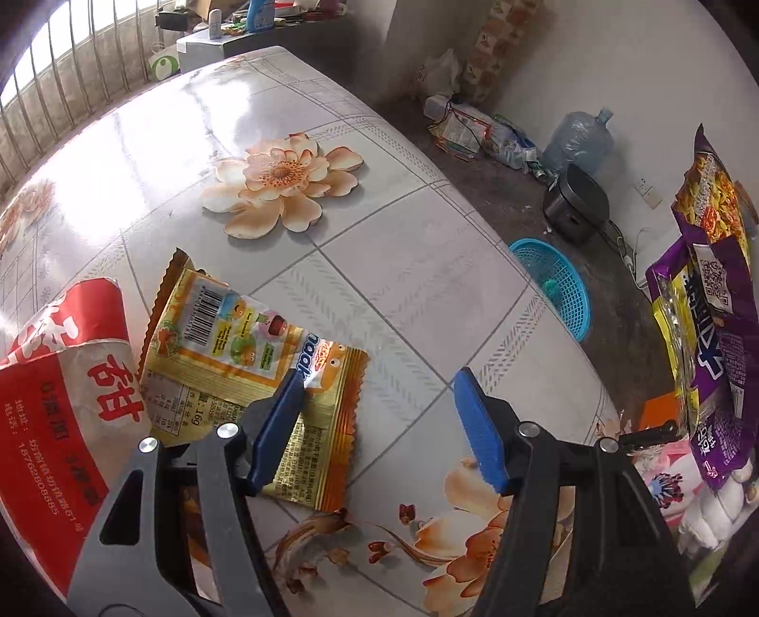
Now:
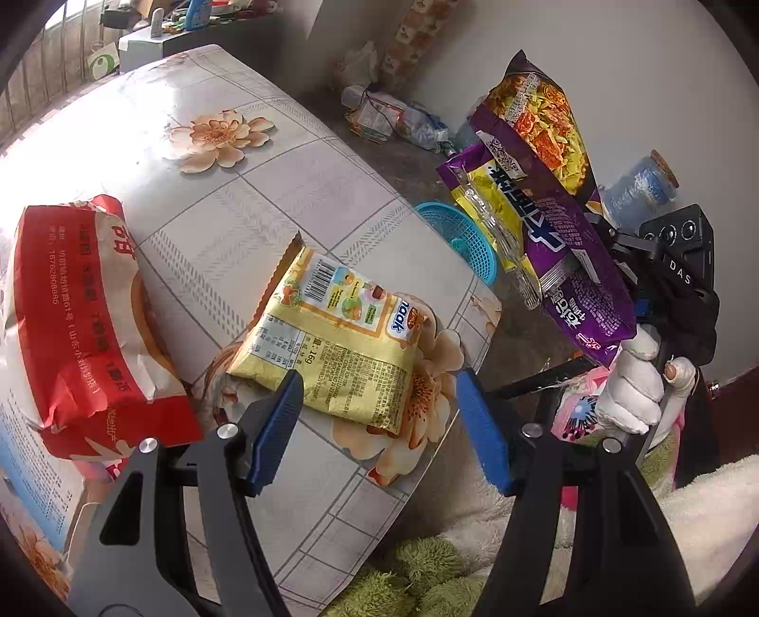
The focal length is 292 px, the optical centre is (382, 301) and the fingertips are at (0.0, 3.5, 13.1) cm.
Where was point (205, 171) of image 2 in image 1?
[264, 237]
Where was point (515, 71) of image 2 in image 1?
[698, 150]
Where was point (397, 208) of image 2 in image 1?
[531, 303]
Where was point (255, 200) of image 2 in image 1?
[342, 294]
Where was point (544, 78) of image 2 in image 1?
[718, 161]
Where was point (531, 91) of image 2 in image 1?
[711, 178]
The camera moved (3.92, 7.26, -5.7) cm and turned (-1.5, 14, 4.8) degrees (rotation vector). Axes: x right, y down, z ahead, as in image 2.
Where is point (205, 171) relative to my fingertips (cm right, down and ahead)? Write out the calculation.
Same point in image 1: (264, 237)
Lens distortion: too large to triangulate
Estimated depth ≈ 18.7 cm
Right of the camera ≈ -14.3 cm
Down from the camera ≈ -10.5 cm
From the fingertips = (right, down, depth) − fingertips = (-14.3, -10.5, 18.7) − (0.0, 3.5, 13.1) = (-14.3, -14.0, 5.6) cm
If I closed now, would that point be between the fingertips? no
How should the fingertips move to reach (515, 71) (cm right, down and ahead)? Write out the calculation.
Same point in image 1: (698, 150)
Lens distortion: too large to triangulate
Estimated depth ≈ 15.8 cm
Right of the camera ≈ 10.5 cm
Down from the camera ≈ -18.2 cm
From the fingertips = (right, down, depth) − fingertips = (10.5, -18.2, 15.8) − (0.0, 3.5, 13.1) = (10.5, -21.7, 2.7) cm
If I closed now, would that point be between the fingertips? no
